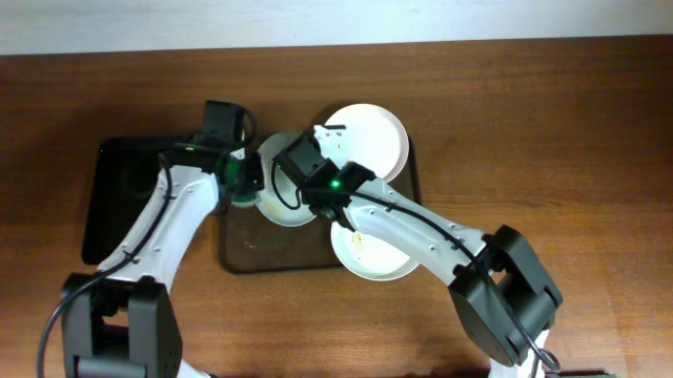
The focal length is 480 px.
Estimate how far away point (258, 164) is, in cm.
78.4
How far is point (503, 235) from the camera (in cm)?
48.1
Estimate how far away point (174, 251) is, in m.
0.50
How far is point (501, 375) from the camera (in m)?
0.63
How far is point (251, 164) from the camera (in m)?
0.78
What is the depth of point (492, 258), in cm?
50.3
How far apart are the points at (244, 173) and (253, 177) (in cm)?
2.1
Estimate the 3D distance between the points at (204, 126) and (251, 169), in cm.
14.0
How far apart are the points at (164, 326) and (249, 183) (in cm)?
36.3
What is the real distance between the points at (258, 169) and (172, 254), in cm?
30.4
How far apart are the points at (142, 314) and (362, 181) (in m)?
0.30
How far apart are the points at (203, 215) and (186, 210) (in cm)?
4.9
